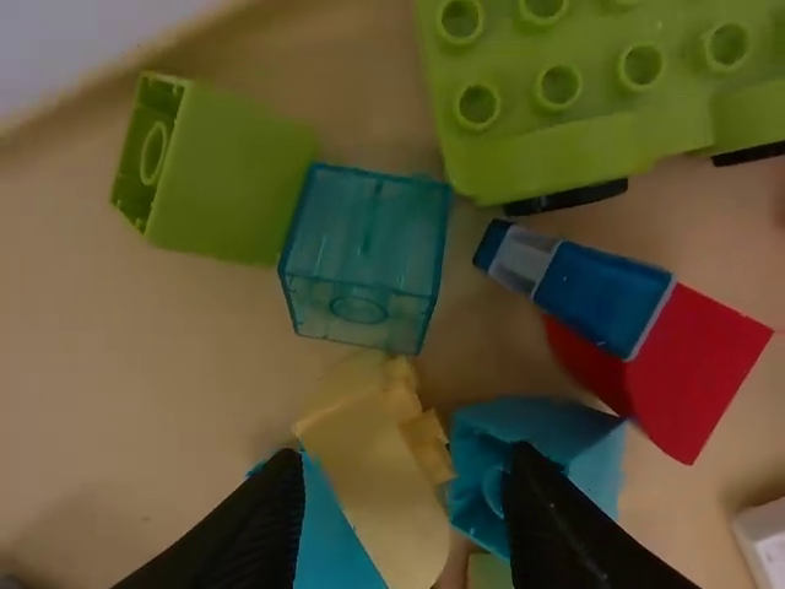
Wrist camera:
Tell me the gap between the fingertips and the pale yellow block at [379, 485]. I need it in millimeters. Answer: Approx. 10 mm
